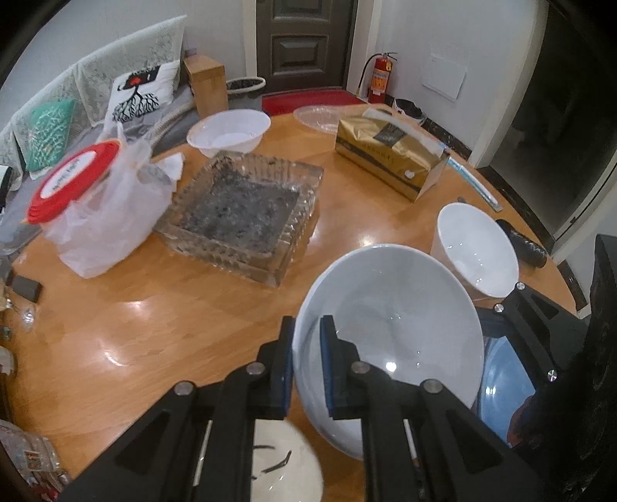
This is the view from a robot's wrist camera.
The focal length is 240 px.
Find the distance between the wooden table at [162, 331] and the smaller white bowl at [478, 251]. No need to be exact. Best guess: 37 cm.
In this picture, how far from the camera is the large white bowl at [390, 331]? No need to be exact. Looks like 16 cm.
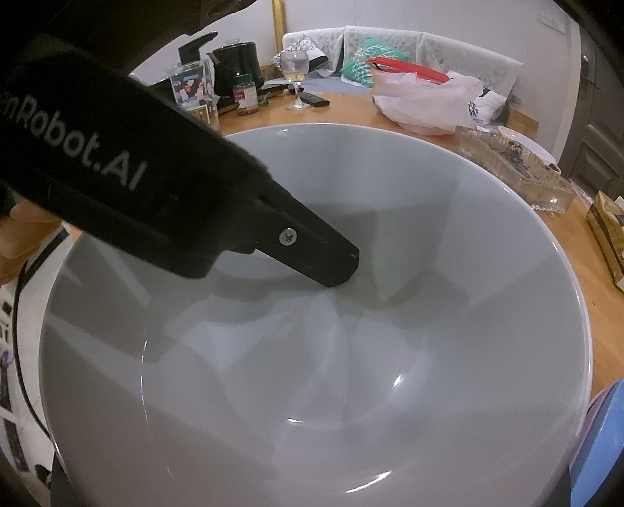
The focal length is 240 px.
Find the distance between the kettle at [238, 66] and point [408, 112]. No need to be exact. Best guess: 43 cm.
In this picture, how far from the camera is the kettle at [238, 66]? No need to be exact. Looks like 41 cm.
